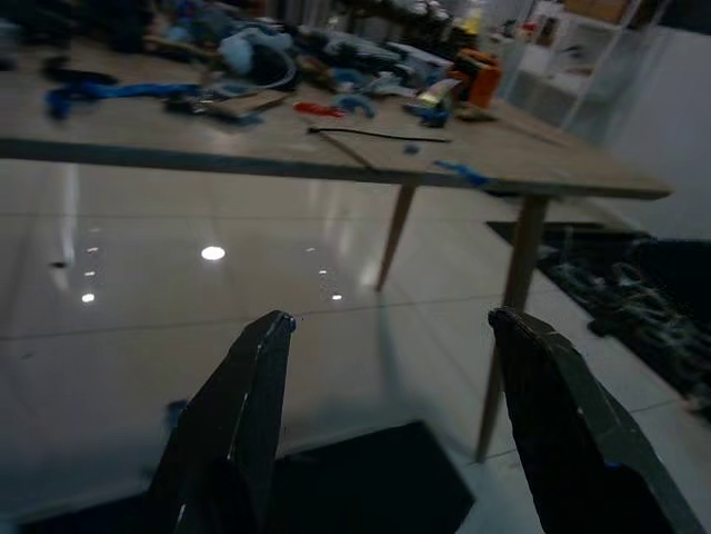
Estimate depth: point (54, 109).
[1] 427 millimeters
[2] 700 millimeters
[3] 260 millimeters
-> 1
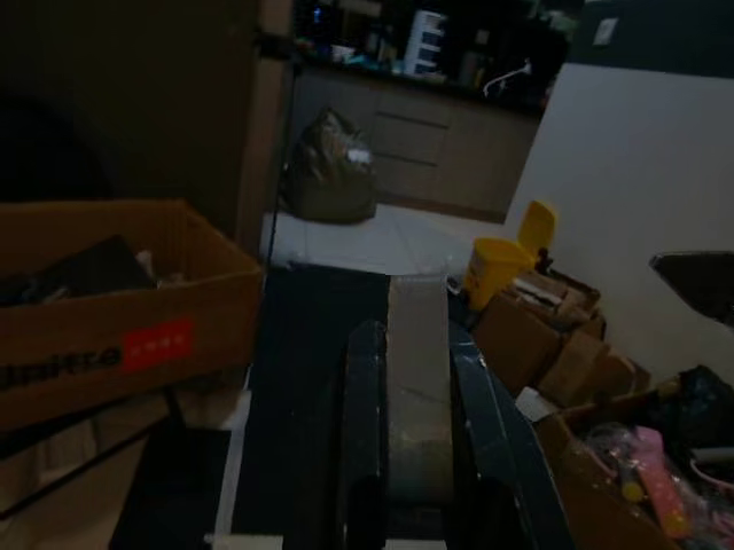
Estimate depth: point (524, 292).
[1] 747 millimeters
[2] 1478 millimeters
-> 2
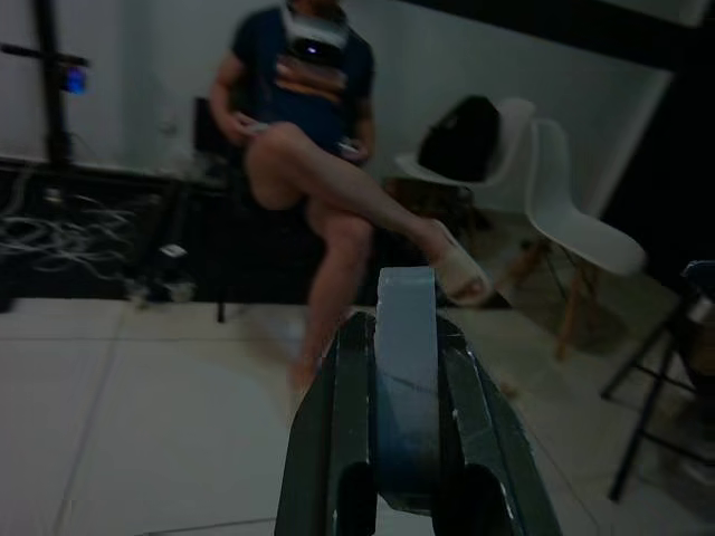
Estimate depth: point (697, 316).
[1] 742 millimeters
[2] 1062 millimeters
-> 2
